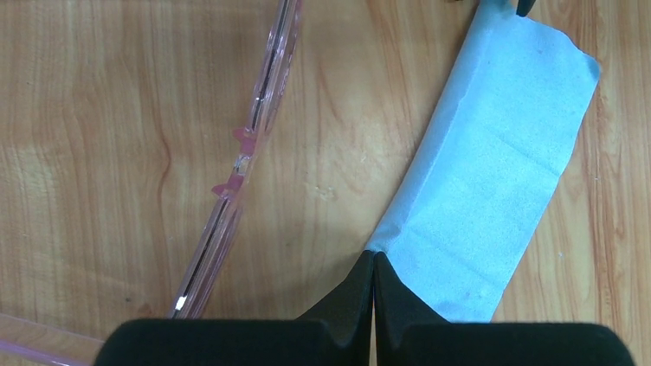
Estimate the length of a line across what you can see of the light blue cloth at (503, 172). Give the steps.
Actual size ≈ 6.3 cm
Endpoints: (424, 136), (551, 195)
Size in pixels = √((551 − 424)² + (195 − 136)²) = 140 px
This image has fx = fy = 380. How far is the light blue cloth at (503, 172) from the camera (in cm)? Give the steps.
Distance from the camera = focal length × actual size ÷ size in pixels = 380 × 6.3 ÷ 140 = 17.1 cm
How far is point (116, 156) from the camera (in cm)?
14.0
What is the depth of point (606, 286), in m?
0.173
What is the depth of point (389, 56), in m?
0.157
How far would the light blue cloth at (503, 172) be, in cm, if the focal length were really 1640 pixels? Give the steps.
Distance from the camera = focal length × actual size ÷ size in pixels = 1640 × 6.3 ÷ 140 = 73.8 cm
